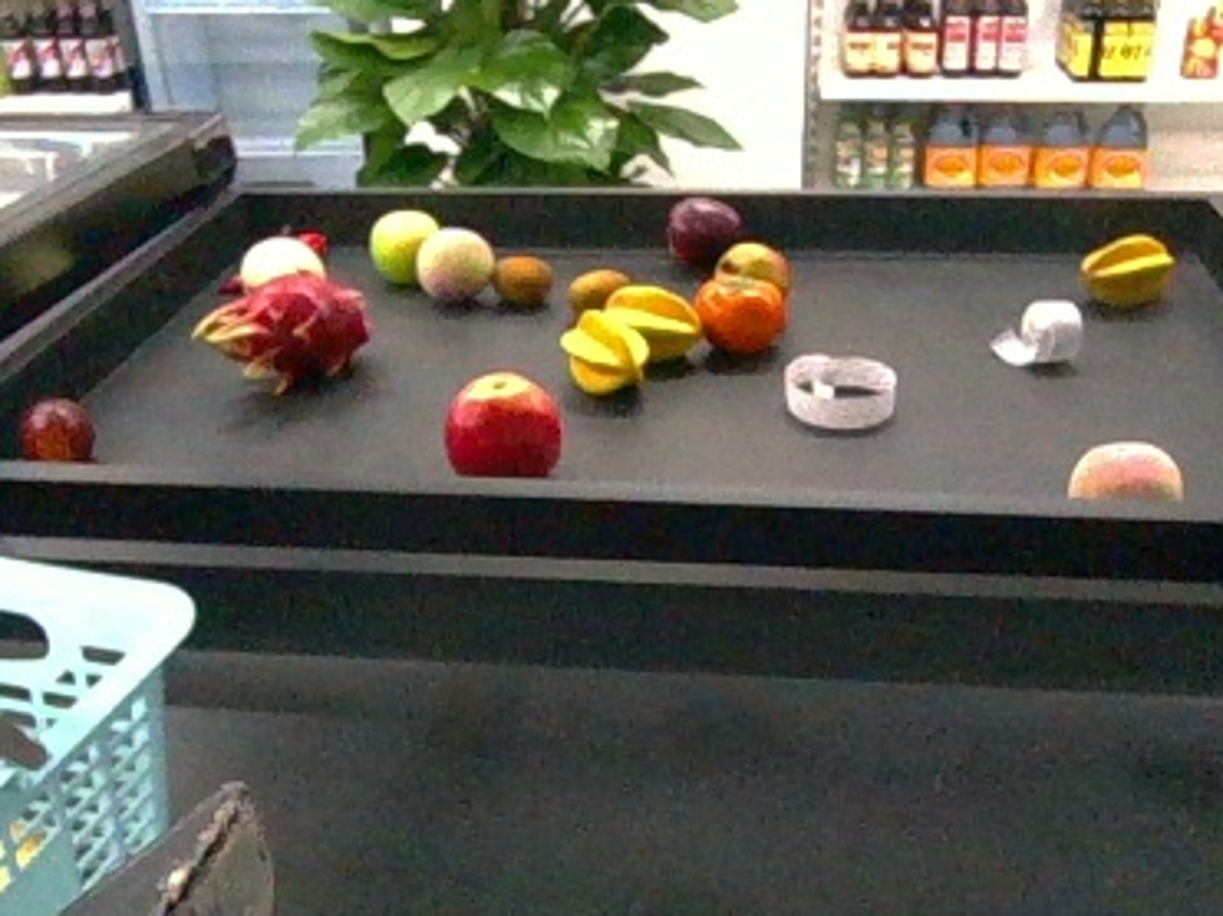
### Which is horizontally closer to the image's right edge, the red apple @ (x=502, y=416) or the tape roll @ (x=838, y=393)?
The tape roll.

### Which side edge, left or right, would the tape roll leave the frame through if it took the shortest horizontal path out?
Right.

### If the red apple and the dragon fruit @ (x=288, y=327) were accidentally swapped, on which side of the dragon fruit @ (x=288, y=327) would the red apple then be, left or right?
Left.

